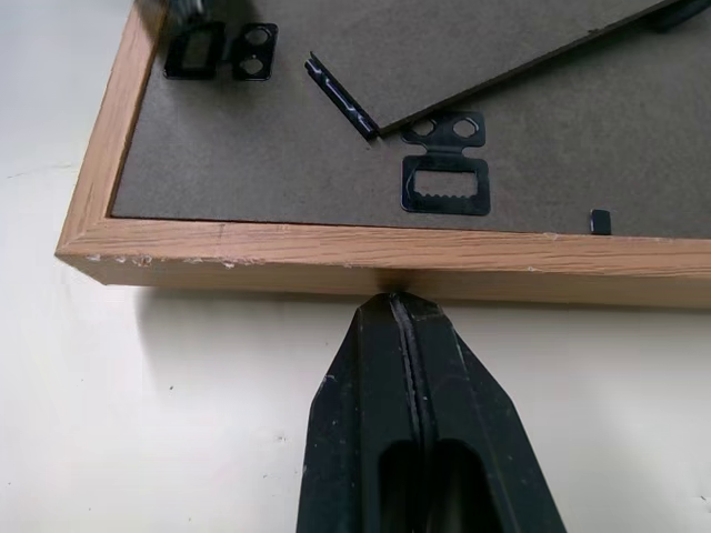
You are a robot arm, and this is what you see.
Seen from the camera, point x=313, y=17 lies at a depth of 123 millimetres.
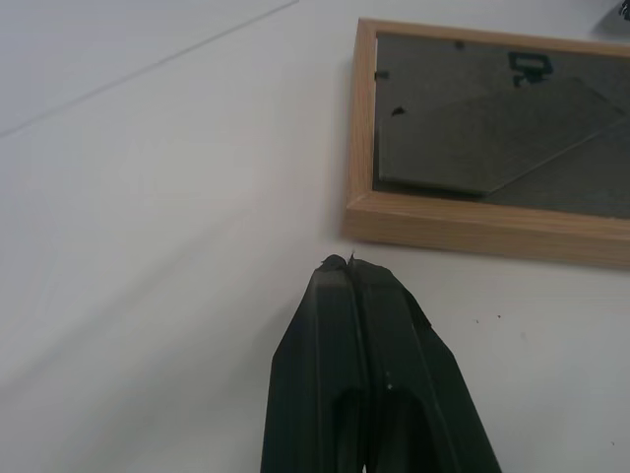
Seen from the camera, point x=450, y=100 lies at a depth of 168 millimetres.
